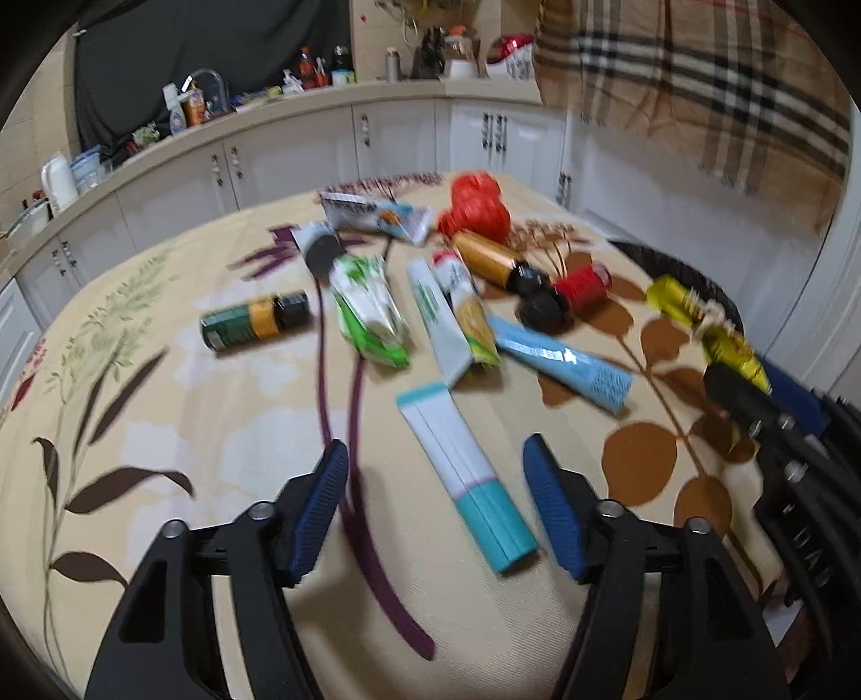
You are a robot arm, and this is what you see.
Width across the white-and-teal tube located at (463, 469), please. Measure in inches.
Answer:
0.7
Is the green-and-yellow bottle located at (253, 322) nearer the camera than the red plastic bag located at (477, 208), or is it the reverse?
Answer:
green-and-yellow bottle
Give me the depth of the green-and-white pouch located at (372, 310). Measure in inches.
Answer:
6.1
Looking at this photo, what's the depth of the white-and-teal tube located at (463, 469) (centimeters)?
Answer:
11.5
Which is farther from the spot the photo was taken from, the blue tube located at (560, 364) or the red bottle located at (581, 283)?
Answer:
red bottle
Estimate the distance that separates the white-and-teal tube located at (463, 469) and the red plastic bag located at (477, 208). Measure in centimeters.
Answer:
17.9
